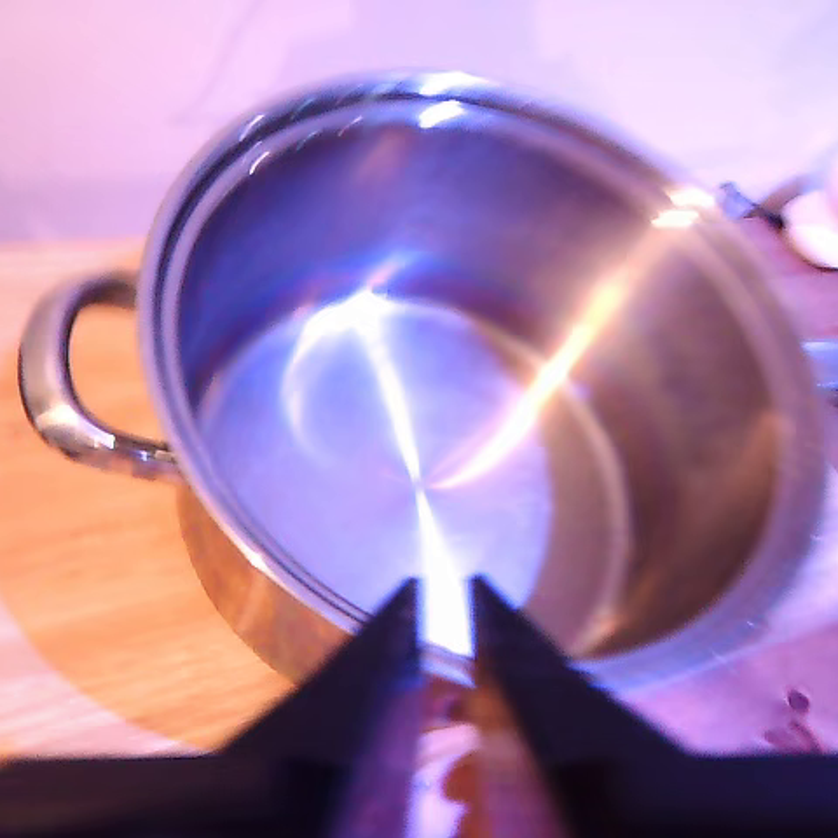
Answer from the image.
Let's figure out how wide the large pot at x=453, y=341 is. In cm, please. 21.1 cm
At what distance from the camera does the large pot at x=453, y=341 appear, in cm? 39.0 cm
